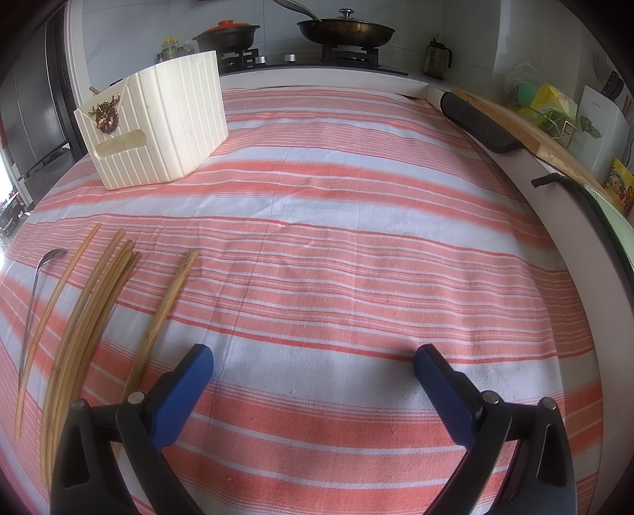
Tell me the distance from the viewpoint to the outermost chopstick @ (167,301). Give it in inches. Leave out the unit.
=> 4.9
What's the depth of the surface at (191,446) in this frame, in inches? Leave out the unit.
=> 3.1
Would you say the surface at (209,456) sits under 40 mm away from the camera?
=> nope
